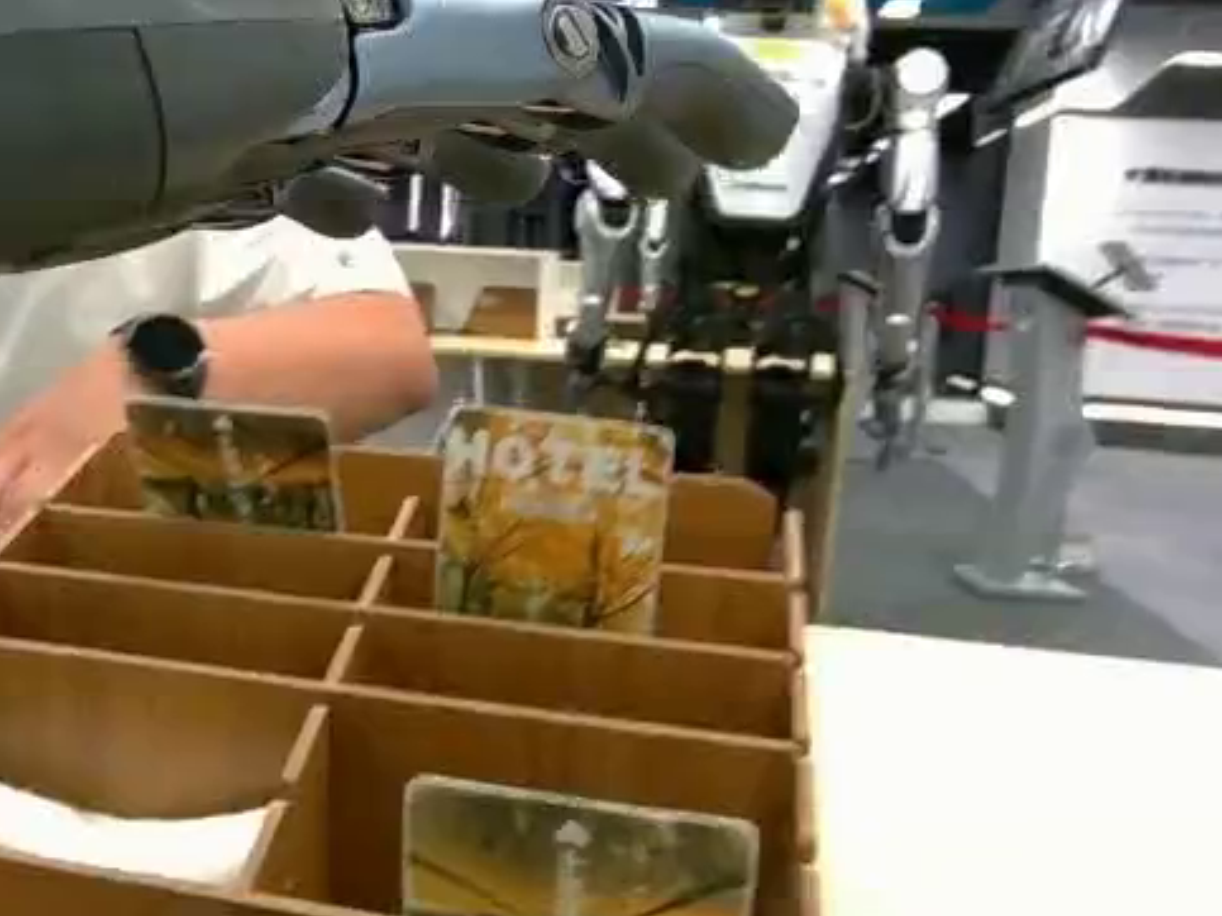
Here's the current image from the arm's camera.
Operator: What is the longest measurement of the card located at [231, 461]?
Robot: 0.052 meters
